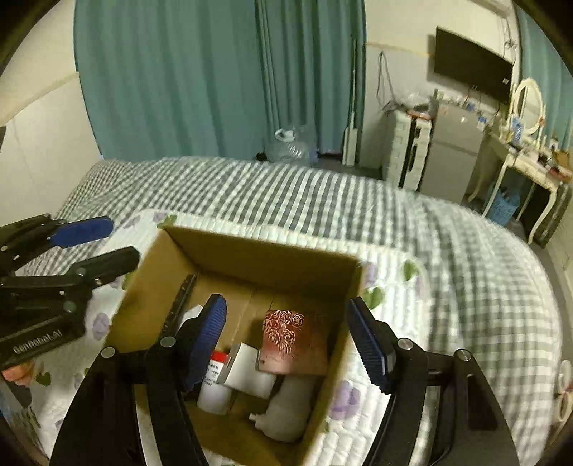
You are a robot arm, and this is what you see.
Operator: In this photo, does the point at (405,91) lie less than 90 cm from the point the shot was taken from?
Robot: No
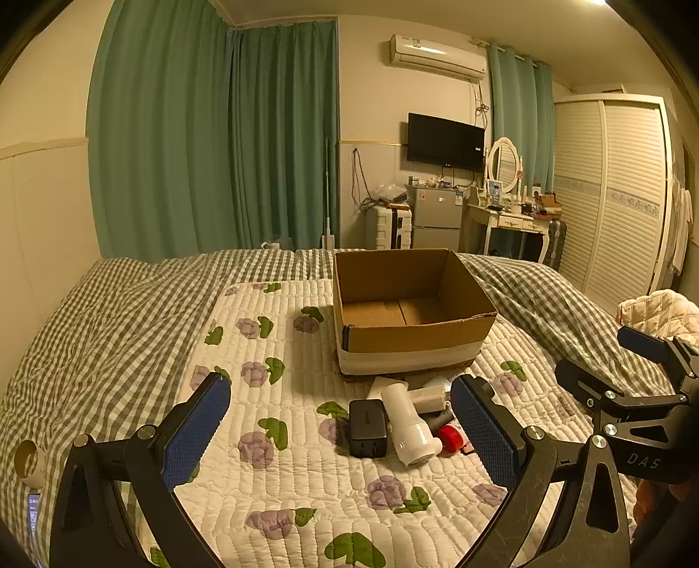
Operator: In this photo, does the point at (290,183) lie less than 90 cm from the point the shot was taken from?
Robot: No
